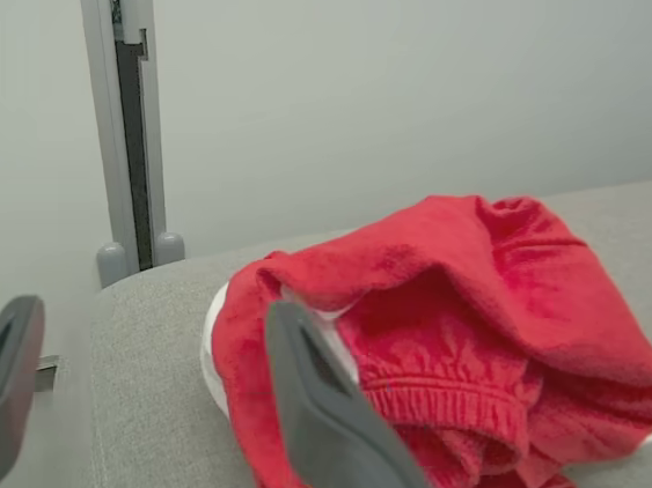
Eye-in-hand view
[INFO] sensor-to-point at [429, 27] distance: 30 inches.
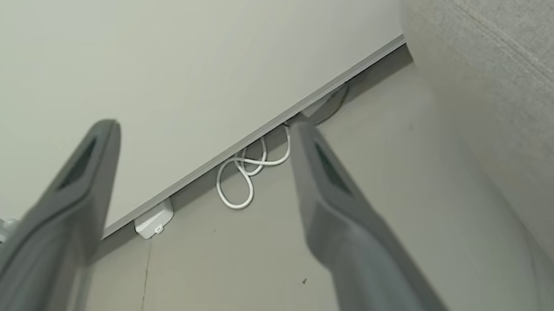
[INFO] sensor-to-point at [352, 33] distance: 30 inches.
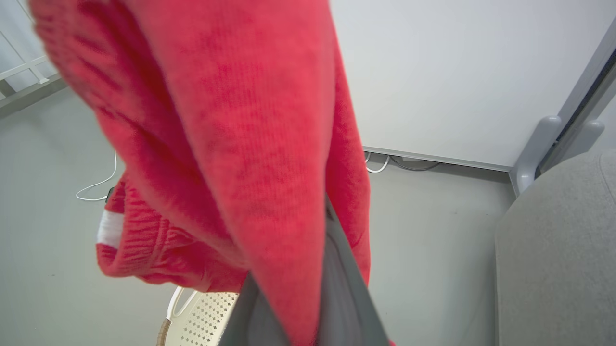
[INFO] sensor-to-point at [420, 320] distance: 18 inches.
